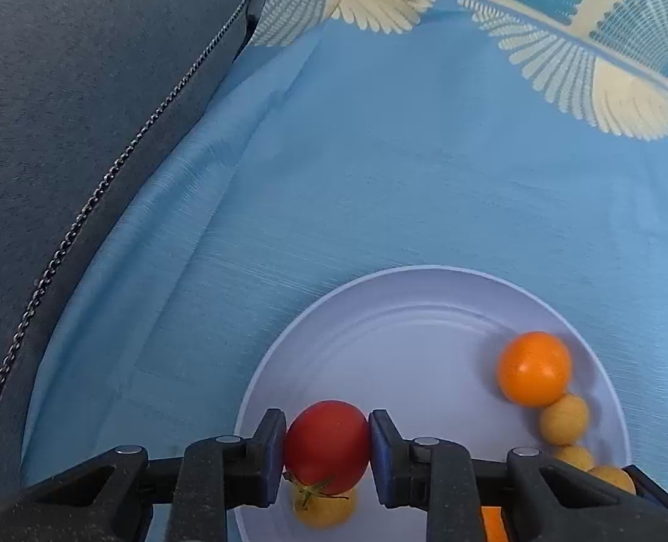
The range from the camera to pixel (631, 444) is 8 inches.
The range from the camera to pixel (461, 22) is 15 inches.
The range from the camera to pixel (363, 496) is 7 inches.
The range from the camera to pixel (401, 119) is 12 inches.
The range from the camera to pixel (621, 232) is 11 inches.
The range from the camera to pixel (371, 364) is 8 inches.
